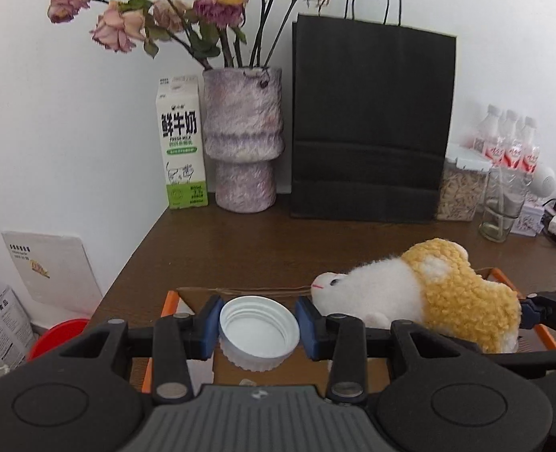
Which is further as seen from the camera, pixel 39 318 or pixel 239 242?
pixel 39 318

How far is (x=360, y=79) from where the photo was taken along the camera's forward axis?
398 mm

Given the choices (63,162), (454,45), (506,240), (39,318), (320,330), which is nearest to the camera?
(320,330)

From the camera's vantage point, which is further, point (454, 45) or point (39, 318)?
point (39, 318)

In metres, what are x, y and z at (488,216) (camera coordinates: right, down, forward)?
(0.386, -0.018, 0.448)

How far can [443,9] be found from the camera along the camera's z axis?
395mm

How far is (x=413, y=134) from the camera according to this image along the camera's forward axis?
42.2 cm

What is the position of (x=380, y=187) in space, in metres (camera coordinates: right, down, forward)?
(0.168, -0.063, 0.467)

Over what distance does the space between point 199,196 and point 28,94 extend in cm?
56.1

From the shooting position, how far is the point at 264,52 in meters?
0.450

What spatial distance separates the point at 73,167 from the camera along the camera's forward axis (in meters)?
0.601

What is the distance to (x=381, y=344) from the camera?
0.093 metres

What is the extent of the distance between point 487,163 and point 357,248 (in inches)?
11.51

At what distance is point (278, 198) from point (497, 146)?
1.520ft

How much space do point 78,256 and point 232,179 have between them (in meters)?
0.591

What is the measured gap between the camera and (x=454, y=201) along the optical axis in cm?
47.5

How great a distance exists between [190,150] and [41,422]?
1.590 ft

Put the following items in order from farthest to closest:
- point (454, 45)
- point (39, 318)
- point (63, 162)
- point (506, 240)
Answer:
1. point (39, 318)
2. point (63, 162)
3. point (506, 240)
4. point (454, 45)

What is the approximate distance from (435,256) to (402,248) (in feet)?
0.947

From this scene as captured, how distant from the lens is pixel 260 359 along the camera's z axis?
0.114 metres

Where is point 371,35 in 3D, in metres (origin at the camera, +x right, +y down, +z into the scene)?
(0.143, -0.283, 0.368)

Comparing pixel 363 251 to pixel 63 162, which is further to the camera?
pixel 63 162

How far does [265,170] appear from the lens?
490 mm
